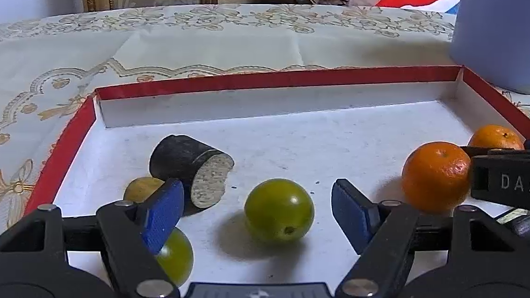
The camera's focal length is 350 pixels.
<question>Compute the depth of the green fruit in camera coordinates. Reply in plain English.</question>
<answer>15.7 centimetres from the camera.</answer>
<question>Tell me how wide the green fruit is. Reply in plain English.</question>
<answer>Around 3.4 centimetres, I'd say.</answer>
